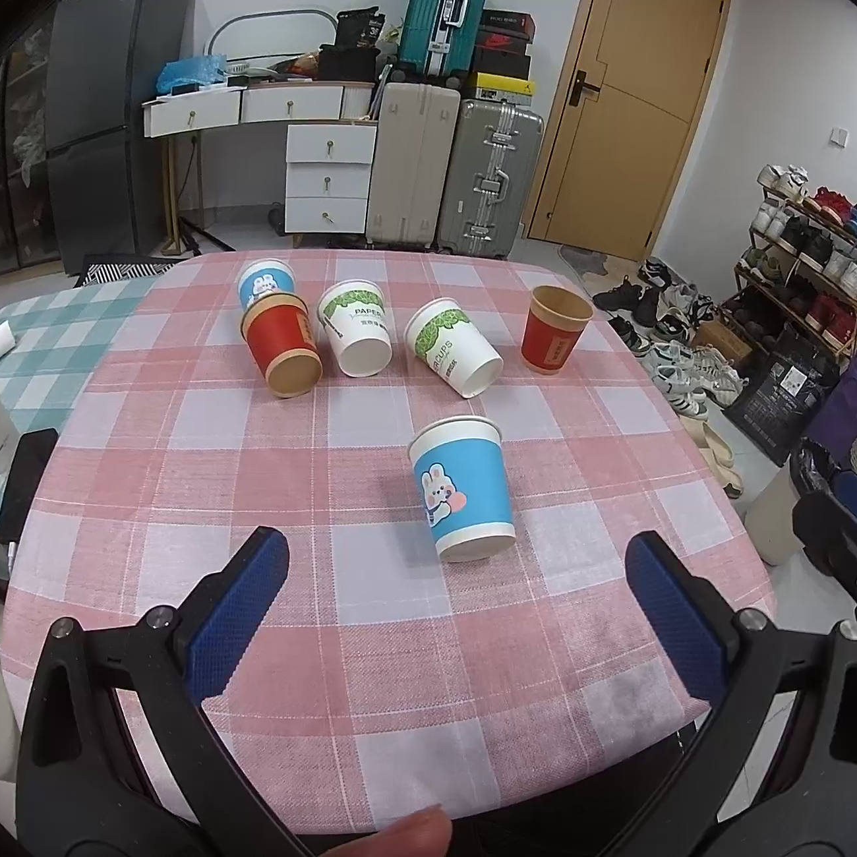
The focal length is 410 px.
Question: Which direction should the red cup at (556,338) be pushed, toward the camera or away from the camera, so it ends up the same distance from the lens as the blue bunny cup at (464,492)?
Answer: toward the camera

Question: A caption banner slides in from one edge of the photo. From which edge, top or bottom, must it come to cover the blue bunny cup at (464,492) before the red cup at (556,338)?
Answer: bottom

